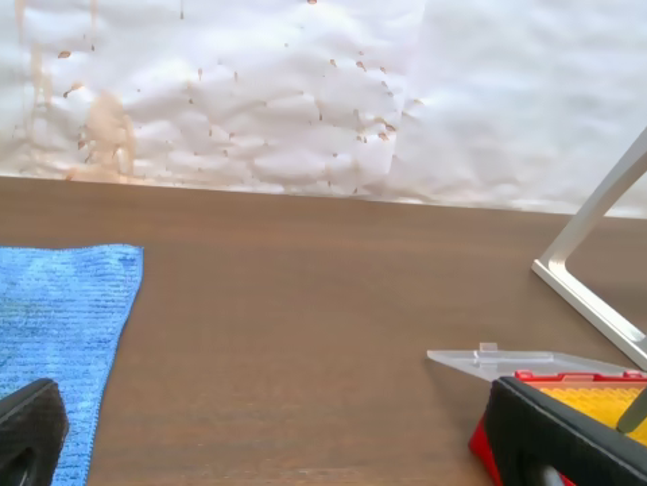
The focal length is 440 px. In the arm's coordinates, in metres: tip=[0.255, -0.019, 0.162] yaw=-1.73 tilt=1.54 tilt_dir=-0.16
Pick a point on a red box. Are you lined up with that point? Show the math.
Red box: pixel (599, 405)
Where the gripper would land if it went straight down: below the picture
Offset right in the picture ≈ 0.217 m
Offset up in the picture ≈ 0.134 m
Picture right, in the arm's axes = (cos(yaw), sin(yaw)) = (cos(-1.73), sin(-1.73)) = (-0.159, -0.987)
Picture up, in the arm's axes = (-sin(yaw), cos(yaw)) = (0.987, -0.159)
Move = offset right * picture right + offset up * picture up = 0.217 * (-0.159, -0.987) + 0.134 * (0.987, -0.159) = (0.098, -0.235) m
Goal = tip + move = (0.255, -0.019) + (0.098, -0.235) = (0.353, -0.254) m
Distance to move = sqrt(0.098^2 + (-0.235)^2) = 0.255 m
Lined up (within 0.02 m)? 0.255 >= 0.02, so no
